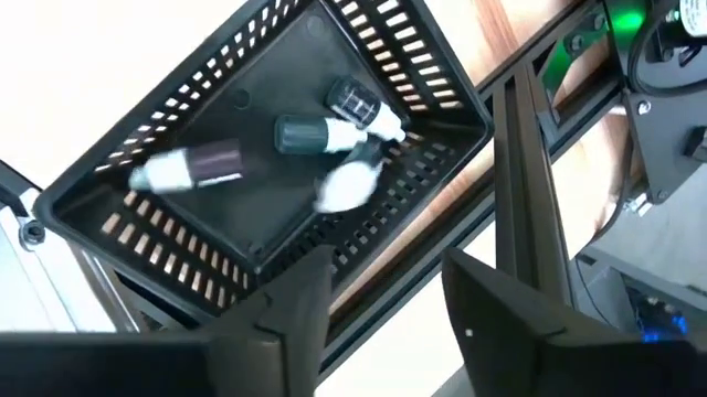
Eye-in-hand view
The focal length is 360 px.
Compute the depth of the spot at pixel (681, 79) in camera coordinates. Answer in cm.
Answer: 24.3 cm
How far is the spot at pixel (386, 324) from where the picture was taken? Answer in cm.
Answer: 25.7 cm
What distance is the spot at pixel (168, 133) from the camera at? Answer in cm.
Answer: 16.6 cm
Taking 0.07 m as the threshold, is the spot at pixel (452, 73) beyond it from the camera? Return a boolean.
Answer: true
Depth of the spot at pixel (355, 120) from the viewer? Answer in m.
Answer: 0.186 m
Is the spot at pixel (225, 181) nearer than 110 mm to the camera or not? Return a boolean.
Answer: false
